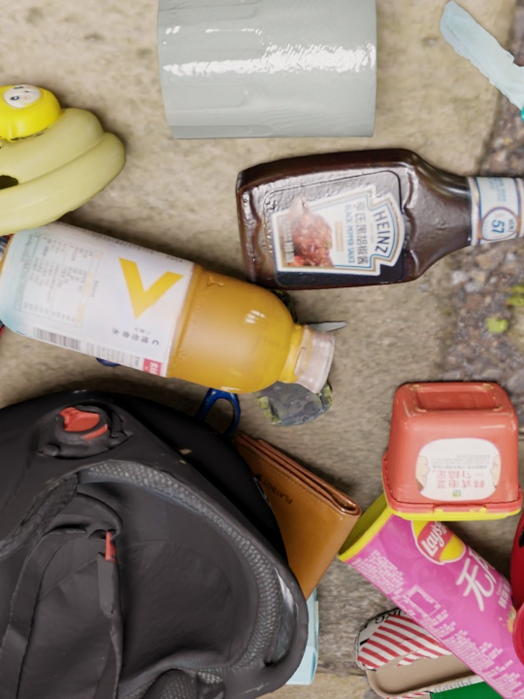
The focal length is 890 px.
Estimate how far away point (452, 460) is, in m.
0.563
